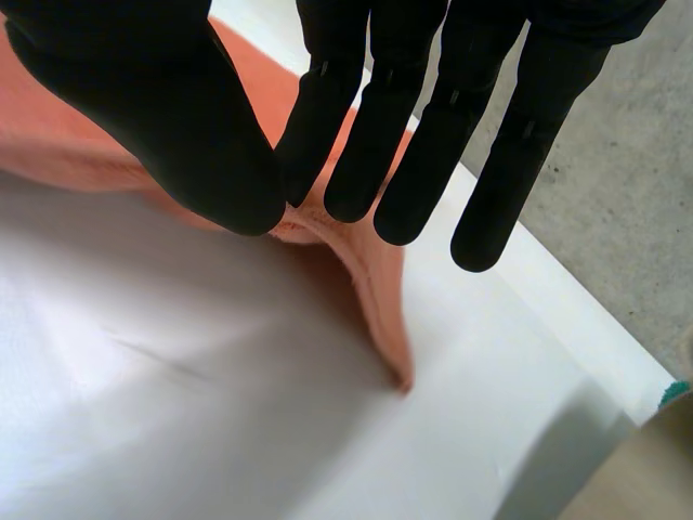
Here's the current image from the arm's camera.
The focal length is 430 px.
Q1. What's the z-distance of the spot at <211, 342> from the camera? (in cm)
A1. 20.5 centimeters.

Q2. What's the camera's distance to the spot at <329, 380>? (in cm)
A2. 22.5 centimeters.

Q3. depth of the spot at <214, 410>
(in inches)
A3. 7.3 inches.

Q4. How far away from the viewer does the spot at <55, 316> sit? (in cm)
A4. 17.6 centimeters.

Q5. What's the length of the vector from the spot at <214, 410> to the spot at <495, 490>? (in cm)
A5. 16.1 centimeters.

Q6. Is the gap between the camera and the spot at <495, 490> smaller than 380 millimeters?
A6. Yes.

